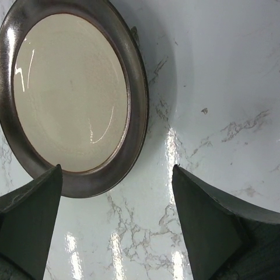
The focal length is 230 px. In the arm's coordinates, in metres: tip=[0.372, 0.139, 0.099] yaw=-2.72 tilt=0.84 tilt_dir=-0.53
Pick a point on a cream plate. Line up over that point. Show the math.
Cream plate: at (71, 94)
Going straight down, the gripper lands at: (165, 146)
Offset right in the image ≈ -0.107 m
Offset up in the image ≈ 0.049 m
Image right, in the arm's axes = (cos(yaw), sin(yaw)) = (cos(-2.72), sin(-2.72)) = (-0.912, -0.409)
Image up, in the arm's axes = (-sin(yaw), cos(yaw)) = (0.409, -0.912)
Move = offset right × image right + offset up × image up = -0.107 × (-0.912, -0.409) + 0.049 × (0.409, -0.912) = (0.118, -0.001) m
Target = tip + move = (0.372, 0.139) + (0.118, -0.001) = (0.490, 0.138) m
Distance to move = √(0.118² + (-0.001)²) = 0.118 m
Lined up already (within 0.02 m)? 0.118 ≥ 0.02, so no
